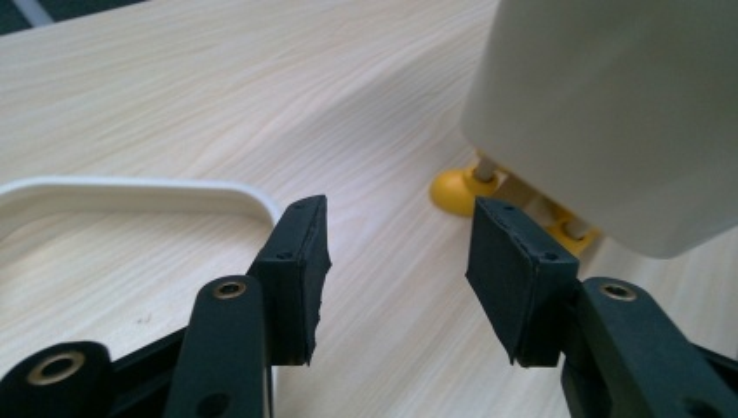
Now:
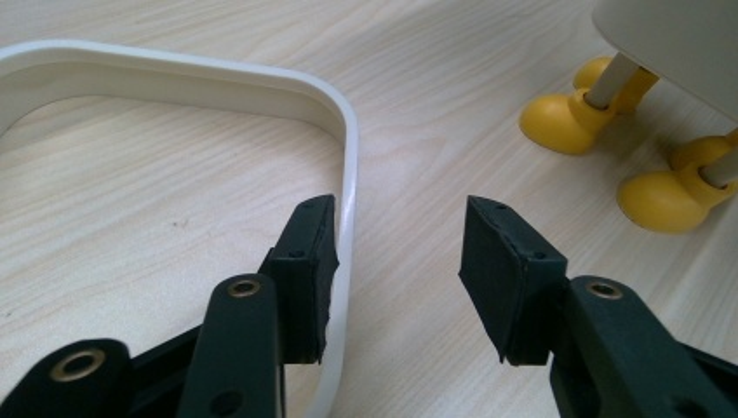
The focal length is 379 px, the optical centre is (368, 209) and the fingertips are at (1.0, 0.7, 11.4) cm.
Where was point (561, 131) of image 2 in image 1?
[460, 200]
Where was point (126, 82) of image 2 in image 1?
[91, 201]
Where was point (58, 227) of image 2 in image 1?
[38, 336]
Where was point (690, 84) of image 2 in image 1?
[529, 176]
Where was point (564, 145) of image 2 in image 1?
[465, 211]
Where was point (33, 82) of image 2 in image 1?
[12, 212]
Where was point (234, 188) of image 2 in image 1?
[188, 283]
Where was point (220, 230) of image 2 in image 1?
[178, 322]
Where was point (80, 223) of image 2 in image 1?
[59, 330]
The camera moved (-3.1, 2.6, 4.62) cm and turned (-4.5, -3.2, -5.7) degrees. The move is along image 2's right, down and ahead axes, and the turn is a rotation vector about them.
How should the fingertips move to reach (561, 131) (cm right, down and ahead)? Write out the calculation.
Same point in image 1: (460, 200)
Lens distortion: small
Without the rotation = (460, 200) rotated by (4.5, 3.2, 5.7) degrees = (485, 180)
Parallax in x = 485 − 561 = -76 px
Pixels from centre = 485 − 368 = 117 px
Depth = (focal length × move right − pixels from centre × move ahead) ÷ parallax = (379 × (-3.1) − 117 × 4.62) ÷ (-76) = (-1174.9 − 540.54) ÷ (-76) = -1715.44 ÷ (-76) = 22.6 cm
Right of the camera = (x − centre x) × depth ÷ focal length = (561 − 368) × 22.6 ÷ 379 = 11.5 cm
Down from the camera = (y − centre y) × depth ÷ focal length = (131 − 209) × 22.6 ÷ 379 = -4.7 cm
From the fingertips = (right, down, depth) − fingertips = (11.5, -4.7, 22.6) − (1.0, 0.7, 11.4) = (10.5, -5.4, 11.2) cm
Between the fingers? no
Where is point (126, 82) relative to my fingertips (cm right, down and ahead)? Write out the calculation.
Same point in image 1: (91, 201)
Lens distortion: small
Without the rotation = (91, 201) rotated by (4.5, 3.2, 5.7) degrees = (124, 146)
Parallax in y = 146 − 82 = 64 px
Pixels from centre = 146 − 209 = -63 px
Depth = (focal length × move down − pixels from centre × move ahead) ÷ parallax = (379 × 2.6 − (-63) × 4.62) ÷ 64 = (985.4 − (-291.06)) ÷ 64 = 1276.46 ÷ 64 = 19.9 cm
Right of the camera ≈ -12.8 cm
Down from the camera ≈ -6.8 cm
From the fingertips = (right, down, depth) − fingertips = (-12.8, -6.8, 19.9) − (1.0, 0.7, 11.4) = (-13.8, -7.5, 8.5) cm
Between the fingers? no
